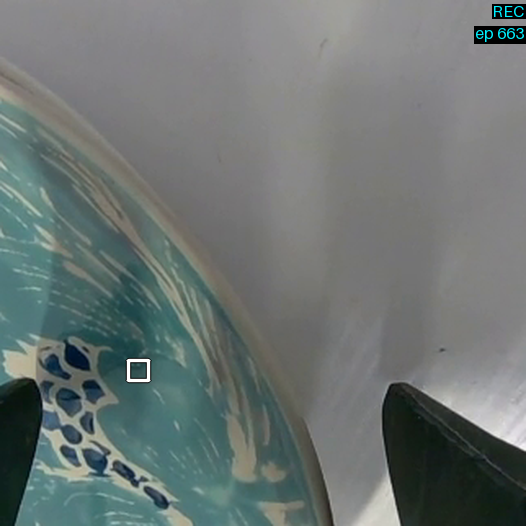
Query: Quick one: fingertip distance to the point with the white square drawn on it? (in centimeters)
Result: 2
